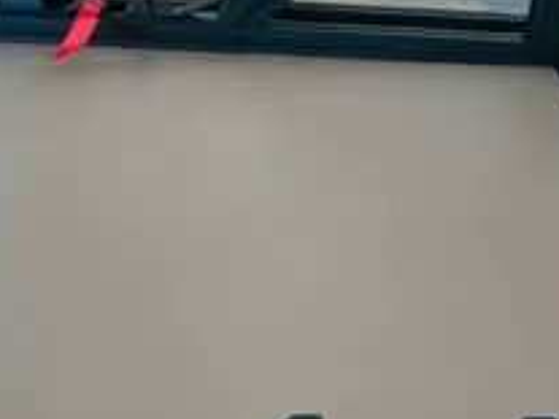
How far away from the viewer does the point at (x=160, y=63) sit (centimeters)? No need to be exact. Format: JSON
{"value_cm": 60}
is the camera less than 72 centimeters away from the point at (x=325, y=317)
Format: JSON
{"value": true}
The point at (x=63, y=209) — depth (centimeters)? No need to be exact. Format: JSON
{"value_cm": 41}
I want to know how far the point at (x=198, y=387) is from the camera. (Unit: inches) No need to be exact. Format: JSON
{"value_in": 12}
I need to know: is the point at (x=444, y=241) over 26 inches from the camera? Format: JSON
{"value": false}
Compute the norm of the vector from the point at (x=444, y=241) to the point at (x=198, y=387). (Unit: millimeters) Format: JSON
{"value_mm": 153}
